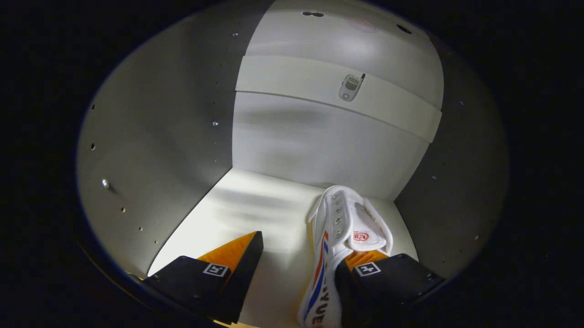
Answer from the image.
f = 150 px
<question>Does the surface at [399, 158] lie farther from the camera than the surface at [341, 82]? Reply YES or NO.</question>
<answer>YES</answer>
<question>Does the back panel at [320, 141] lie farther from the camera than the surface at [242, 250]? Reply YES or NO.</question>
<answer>YES</answer>
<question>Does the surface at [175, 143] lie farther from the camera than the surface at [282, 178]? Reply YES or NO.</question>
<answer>NO</answer>
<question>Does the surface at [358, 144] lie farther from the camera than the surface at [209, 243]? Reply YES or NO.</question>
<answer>YES</answer>
